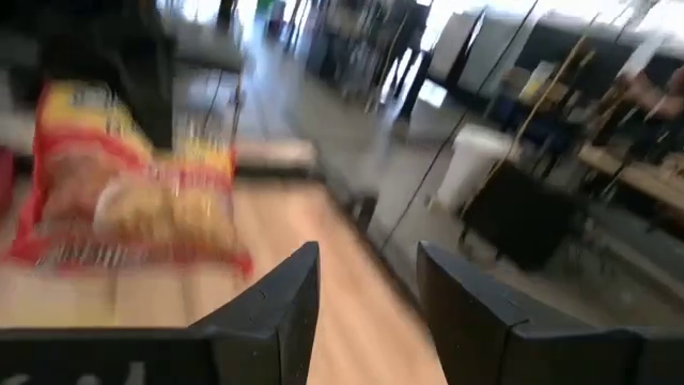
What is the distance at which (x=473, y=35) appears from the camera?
402.8cm

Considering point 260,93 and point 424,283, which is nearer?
point 424,283

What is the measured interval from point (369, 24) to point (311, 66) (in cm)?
105.6

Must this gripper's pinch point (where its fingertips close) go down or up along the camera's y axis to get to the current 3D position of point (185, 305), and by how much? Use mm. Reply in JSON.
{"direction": "down", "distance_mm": 118}

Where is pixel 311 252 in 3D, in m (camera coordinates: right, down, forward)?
(-0.008, 0.016, 0.096)

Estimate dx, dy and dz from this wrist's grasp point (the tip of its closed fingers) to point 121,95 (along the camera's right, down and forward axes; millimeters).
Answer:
(-145, -80, 104)

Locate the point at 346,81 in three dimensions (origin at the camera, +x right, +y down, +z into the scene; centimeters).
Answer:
(11.5, -165.1, 504.8)

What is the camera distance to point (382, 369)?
438 millimetres

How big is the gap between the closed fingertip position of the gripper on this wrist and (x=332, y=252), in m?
0.503

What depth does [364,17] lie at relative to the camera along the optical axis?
4623 millimetres

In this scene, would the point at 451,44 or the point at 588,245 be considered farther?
the point at 451,44

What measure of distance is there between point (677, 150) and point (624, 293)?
1077mm

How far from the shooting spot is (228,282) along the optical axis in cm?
48.0

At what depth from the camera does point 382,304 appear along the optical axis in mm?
535

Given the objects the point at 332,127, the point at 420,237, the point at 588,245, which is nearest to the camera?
the point at 420,237

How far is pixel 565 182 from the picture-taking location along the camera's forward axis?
263.6 cm

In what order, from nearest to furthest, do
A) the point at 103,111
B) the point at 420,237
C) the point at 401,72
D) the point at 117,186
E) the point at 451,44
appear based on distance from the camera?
the point at 117,186 → the point at 103,111 → the point at 420,237 → the point at 451,44 → the point at 401,72

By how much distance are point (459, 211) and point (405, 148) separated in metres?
1.289

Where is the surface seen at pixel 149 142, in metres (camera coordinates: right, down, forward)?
(-0.116, -0.032, 0.210)

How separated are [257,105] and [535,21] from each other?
2691 millimetres

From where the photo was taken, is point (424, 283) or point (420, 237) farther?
point (420, 237)

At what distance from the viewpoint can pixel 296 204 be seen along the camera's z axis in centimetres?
69.8

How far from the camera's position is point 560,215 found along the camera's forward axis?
224.8 cm

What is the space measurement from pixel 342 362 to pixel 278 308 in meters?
0.410

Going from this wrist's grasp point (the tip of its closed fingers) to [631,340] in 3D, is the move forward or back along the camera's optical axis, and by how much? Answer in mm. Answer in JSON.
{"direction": "back", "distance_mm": 70}

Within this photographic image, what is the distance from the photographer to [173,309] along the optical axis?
1.376ft

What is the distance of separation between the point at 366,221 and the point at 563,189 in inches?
89.61
